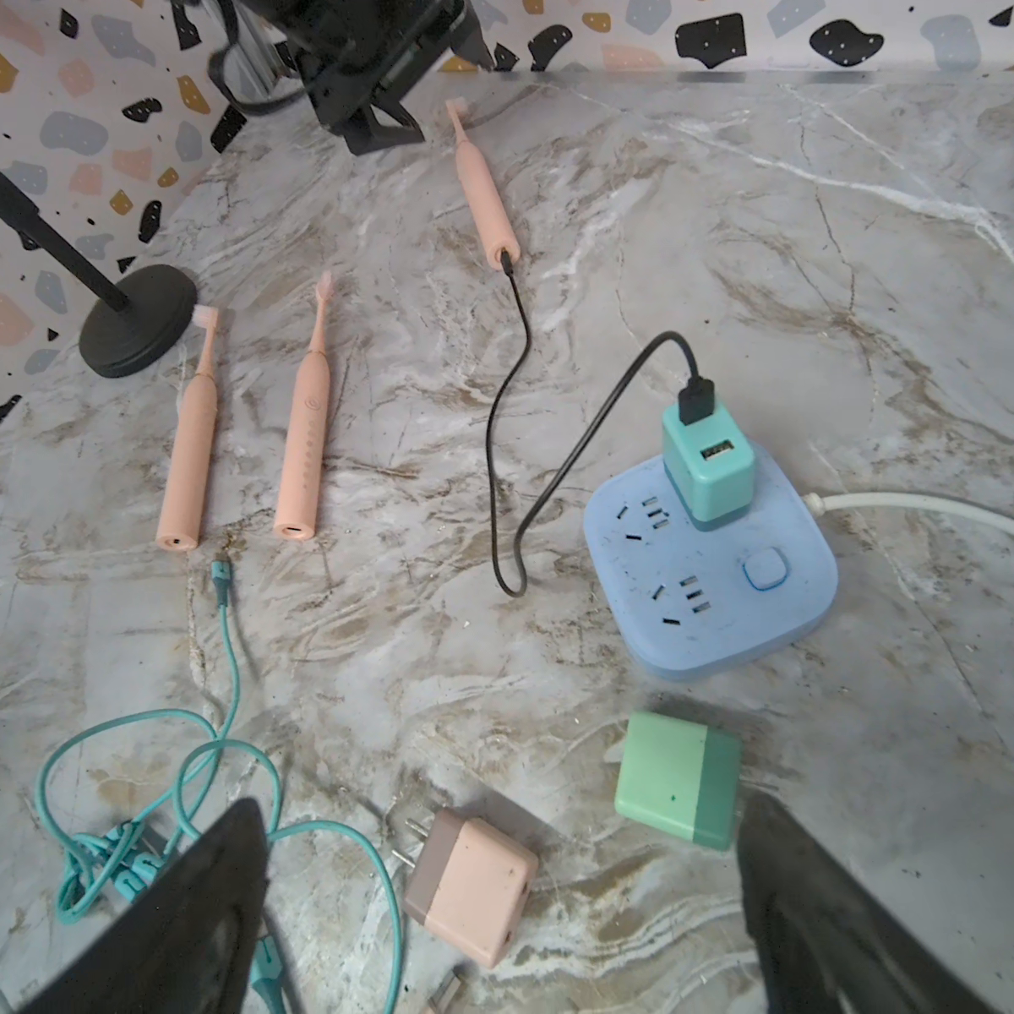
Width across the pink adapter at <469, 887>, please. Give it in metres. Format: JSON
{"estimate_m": 0.049}
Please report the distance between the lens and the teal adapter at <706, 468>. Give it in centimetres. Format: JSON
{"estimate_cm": 22.7}
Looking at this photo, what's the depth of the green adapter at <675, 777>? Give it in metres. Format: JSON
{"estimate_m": 0.228}
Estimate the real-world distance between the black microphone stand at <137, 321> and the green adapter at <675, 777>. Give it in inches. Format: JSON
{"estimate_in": 21.3}
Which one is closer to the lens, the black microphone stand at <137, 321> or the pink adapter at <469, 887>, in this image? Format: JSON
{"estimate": "pink adapter"}
